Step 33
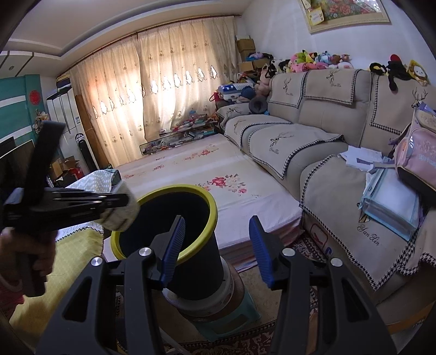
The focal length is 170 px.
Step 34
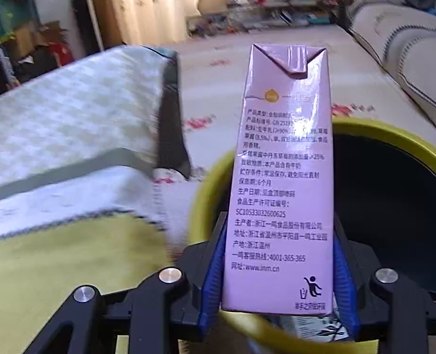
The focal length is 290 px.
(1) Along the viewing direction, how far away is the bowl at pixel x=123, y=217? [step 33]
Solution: 0.2 meters.
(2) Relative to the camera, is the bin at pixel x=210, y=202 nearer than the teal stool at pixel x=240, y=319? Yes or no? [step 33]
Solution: Yes.
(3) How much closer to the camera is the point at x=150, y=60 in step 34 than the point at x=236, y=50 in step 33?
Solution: 1.8 meters.
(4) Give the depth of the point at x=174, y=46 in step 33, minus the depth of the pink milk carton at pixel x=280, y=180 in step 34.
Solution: 1.9 meters.
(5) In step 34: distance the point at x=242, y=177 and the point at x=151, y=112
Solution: 0.2 meters.
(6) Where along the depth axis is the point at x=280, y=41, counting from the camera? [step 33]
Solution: 1.5 meters.
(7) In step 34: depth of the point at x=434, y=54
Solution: 0.8 meters.
